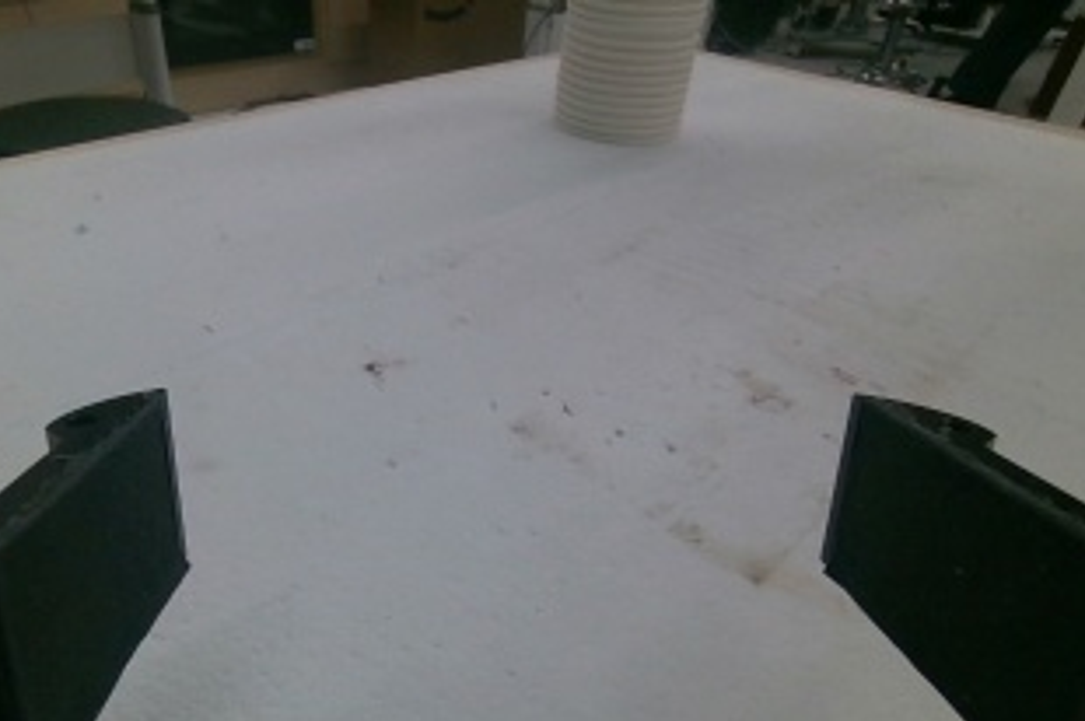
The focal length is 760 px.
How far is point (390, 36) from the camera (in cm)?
215.5
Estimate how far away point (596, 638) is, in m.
0.152
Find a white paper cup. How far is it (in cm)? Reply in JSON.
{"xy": [631, 40], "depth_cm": 38.0}
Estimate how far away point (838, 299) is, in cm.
27.6
